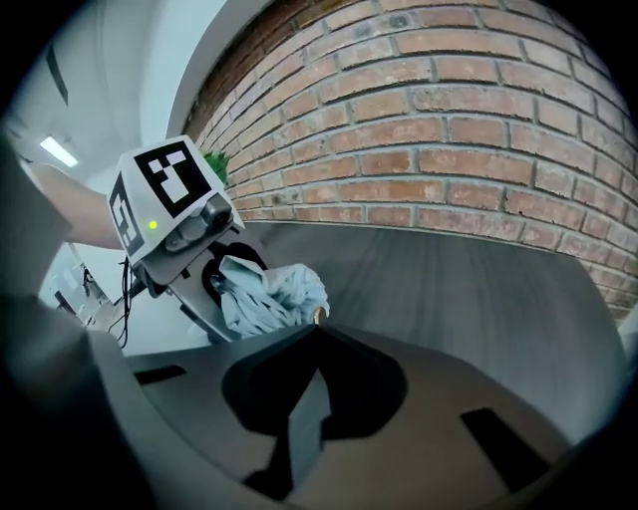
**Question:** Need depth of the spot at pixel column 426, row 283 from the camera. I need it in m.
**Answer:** 0.19 m

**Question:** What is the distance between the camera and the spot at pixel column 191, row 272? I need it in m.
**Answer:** 0.11 m

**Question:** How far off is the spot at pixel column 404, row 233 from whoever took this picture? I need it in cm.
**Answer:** 31 cm

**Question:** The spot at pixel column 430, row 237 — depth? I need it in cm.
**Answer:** 28 cm

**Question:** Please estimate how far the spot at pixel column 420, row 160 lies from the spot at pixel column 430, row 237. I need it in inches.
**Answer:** 6 in

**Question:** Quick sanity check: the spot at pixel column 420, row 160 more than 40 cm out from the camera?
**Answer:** no

